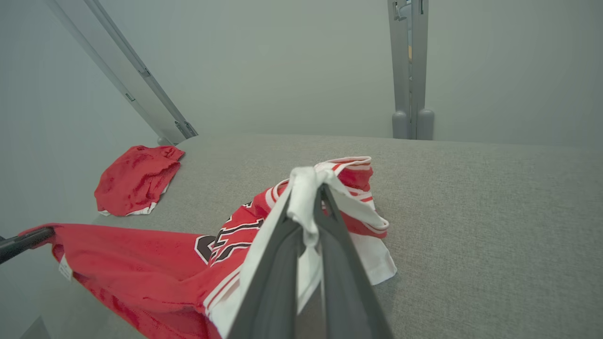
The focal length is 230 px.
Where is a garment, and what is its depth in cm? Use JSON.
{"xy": [137, 177], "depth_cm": 48.2}
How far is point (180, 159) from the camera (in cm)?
56.6
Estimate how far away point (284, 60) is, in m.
0.673
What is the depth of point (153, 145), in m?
1.035
